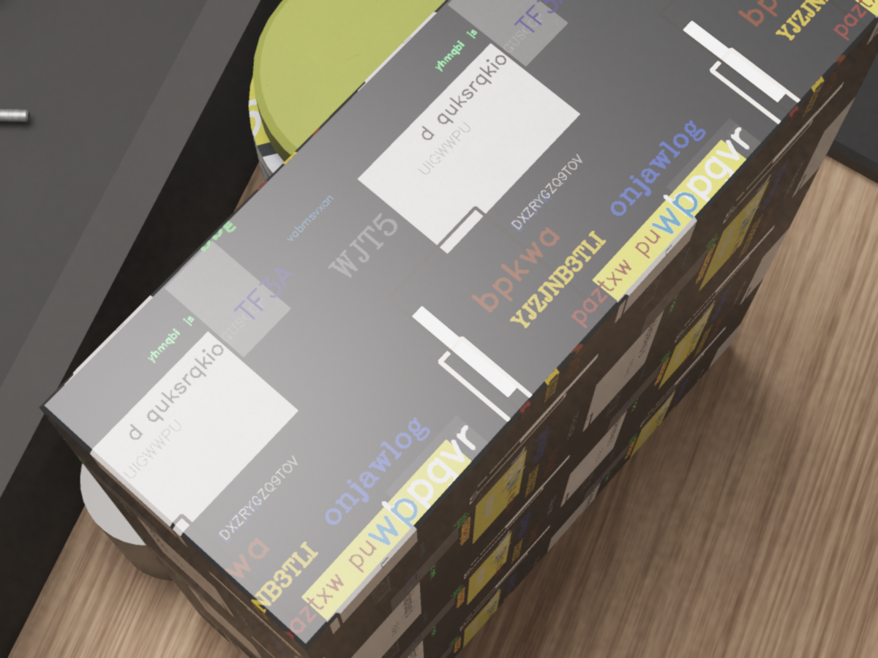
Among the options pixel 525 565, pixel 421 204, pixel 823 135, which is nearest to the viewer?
pixel 421 204

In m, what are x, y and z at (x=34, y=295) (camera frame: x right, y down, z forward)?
(-0.125, -0.010, 0.547)

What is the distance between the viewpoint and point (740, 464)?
1.748 ft

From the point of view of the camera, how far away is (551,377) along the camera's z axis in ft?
1.016

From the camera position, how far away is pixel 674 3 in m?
0.333

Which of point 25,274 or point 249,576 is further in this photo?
point 25,274

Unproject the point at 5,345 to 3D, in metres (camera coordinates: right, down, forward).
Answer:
(-0.133, 0.005, 0.542)

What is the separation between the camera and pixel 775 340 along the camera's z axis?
21.47 inches

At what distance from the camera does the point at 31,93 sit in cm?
56.9

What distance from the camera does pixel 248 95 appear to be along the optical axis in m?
0.524

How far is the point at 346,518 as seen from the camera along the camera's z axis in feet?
0.988

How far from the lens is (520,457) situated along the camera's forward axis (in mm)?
343

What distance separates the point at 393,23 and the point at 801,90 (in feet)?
0.546

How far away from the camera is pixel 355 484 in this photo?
303 millimetres

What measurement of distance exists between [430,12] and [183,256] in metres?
0.111

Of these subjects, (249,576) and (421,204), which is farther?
(421,204)

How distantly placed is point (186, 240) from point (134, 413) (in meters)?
0.219

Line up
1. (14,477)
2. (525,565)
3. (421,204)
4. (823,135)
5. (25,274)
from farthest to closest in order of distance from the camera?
(25,274) → (525,565) → (14,477) → (823,135) → (421,204)

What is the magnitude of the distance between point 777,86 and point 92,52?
1.001 ft

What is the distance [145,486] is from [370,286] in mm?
53

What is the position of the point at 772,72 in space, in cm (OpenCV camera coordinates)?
(6.2, -4.8, 32.8)

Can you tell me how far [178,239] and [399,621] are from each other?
185 millimetres

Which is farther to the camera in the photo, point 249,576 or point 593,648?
point 593,648
